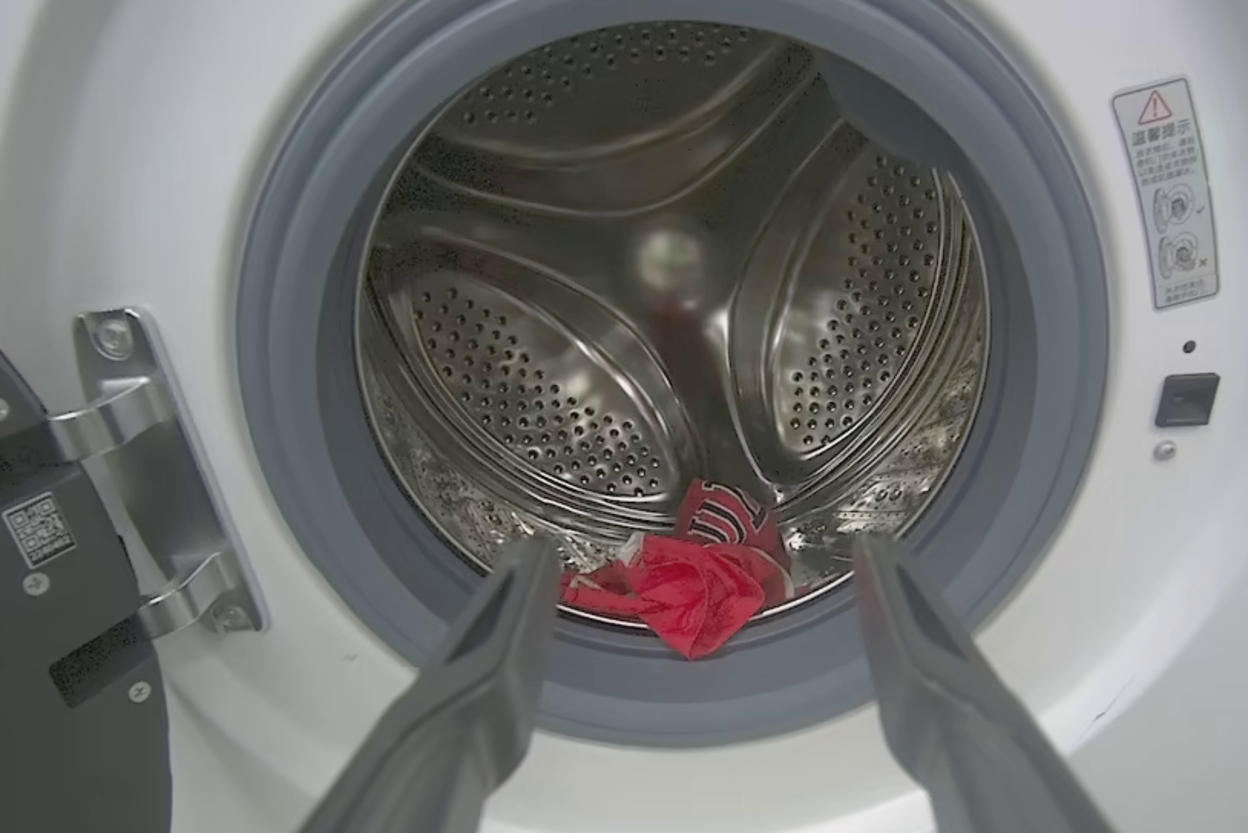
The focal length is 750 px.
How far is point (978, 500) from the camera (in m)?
0.35
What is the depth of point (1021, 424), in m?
0.32
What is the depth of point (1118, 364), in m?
0.30
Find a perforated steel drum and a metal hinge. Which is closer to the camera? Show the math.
Perforated steel drum: pixel (673, 307), depth ≈ 67.4 cm
Metal hinge: pixel (121, 434), depth ≈ 26.9 cm
Compare the depths: 26.9 < 67.4
Closer: metal hinge
